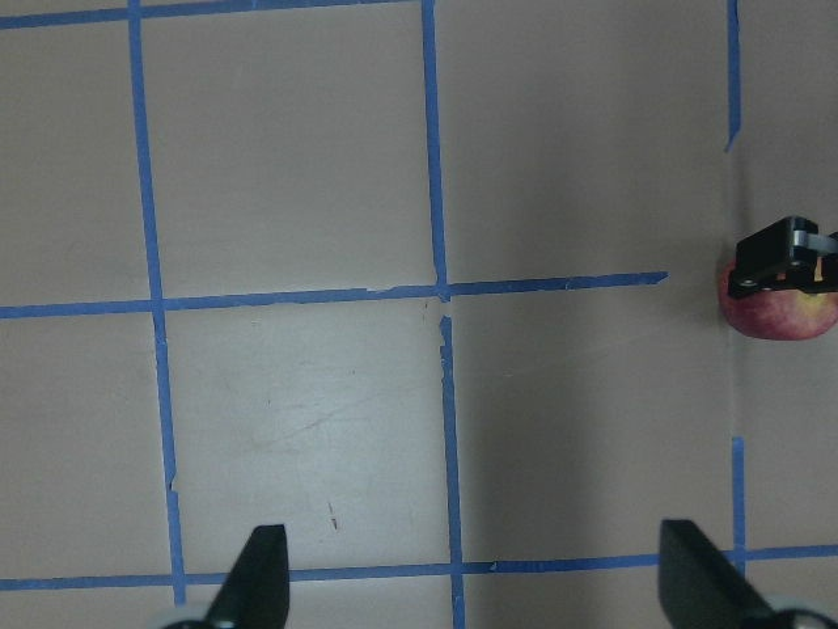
What's the lateral misalignment of the apple relative to the jaws? Reply in plain English. My estimate is 23.9cm to the right.
Along the gripper's forward direction, how far do the fingertips have left to the apple? Reply in plain English. Something like 28.2cm.
